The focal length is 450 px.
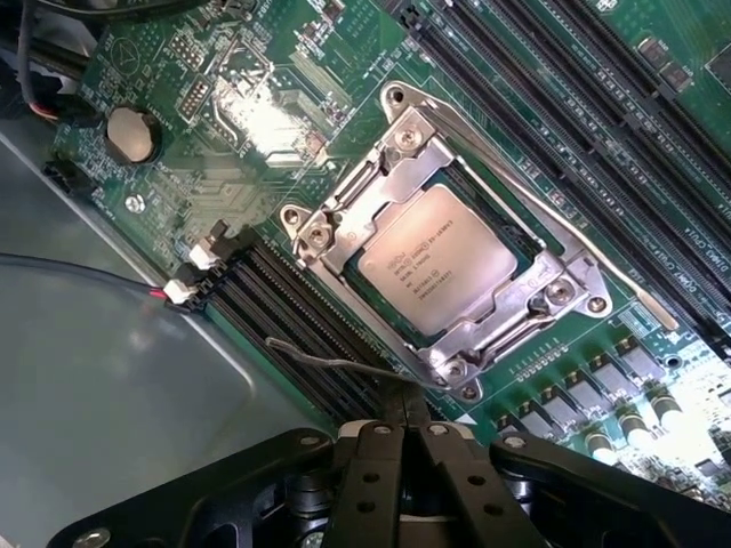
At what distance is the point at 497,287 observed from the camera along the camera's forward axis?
0.150m

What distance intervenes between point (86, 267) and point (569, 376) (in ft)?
0.604

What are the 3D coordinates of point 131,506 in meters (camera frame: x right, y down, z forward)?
(-0.042, 0.041, 0.079)

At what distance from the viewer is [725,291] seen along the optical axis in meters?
0.136

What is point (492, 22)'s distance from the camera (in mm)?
129

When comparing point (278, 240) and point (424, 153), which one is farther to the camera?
point (278, 240)

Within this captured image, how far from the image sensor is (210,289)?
178 mm

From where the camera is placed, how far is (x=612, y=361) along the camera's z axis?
152 mm

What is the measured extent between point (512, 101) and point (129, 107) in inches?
5.42

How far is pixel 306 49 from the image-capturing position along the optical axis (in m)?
0.148

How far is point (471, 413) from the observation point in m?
0.178

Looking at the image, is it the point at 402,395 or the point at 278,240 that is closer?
the point at 402,395

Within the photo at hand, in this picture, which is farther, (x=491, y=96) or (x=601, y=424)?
(x=601, y=424)

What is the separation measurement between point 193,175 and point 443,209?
0.099 m

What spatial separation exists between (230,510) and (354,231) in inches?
3.81

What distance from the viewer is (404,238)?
153 millimetres

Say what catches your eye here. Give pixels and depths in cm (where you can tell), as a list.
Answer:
- cpu [435,259]: 15.2 cm
- green motherboard [286,102]: 15.6 cm
- thin grey wire [324,363]

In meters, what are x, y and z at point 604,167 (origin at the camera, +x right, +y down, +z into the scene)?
(0.072, -0.034, 0.133)
